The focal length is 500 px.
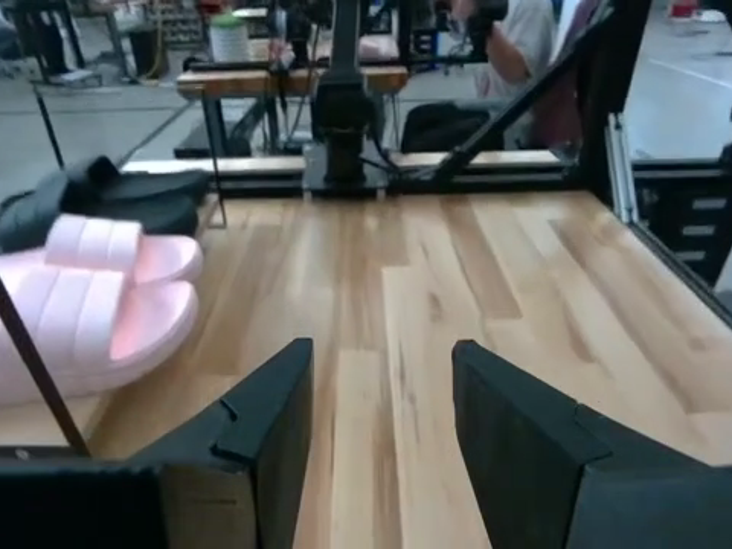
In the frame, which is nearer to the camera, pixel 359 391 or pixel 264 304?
pixel 359 391

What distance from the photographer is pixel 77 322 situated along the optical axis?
1.093 feet

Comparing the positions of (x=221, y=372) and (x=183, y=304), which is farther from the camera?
(x=221, y=372)

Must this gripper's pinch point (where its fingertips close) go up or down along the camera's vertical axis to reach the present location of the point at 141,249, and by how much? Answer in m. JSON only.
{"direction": "up", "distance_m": 0.044}

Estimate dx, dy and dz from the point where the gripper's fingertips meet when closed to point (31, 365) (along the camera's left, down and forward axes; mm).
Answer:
(192, 31, 155)

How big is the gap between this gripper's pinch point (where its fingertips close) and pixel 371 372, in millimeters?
327

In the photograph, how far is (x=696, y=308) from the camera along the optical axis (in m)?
0.501

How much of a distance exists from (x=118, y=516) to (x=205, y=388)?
1.333 feet

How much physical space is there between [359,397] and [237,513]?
1.173 ft

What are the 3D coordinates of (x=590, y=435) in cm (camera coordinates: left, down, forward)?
(-2.9, 2.1, 6.5)

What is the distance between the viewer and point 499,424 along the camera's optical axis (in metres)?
0.077

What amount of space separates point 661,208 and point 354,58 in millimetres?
519

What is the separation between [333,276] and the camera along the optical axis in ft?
1.853

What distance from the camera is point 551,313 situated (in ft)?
1.638

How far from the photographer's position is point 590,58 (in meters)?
0.675

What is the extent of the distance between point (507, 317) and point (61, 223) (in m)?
0.425

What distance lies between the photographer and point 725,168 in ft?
2.534

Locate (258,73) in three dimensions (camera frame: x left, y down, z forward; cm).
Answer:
(37.9, -70.3, 171.9)

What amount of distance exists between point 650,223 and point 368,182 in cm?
44.7

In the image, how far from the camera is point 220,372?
0.430m

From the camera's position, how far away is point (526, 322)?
0.488 meters

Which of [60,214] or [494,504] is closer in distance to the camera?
[494,504]

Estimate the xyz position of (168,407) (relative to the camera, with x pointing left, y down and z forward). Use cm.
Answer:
(16.2, 10.9, 39.4)

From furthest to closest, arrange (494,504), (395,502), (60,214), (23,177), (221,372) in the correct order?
(23,177) → (60,214) → (221,372) → (395,502) → (494,504)

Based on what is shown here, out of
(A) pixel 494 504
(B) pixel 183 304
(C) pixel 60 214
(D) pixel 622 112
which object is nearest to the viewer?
(A) pixel 494 504

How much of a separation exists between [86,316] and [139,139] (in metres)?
4.072

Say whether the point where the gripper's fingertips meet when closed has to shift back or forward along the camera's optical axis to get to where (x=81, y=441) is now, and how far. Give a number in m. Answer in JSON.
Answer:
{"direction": "forward", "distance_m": 0.199}
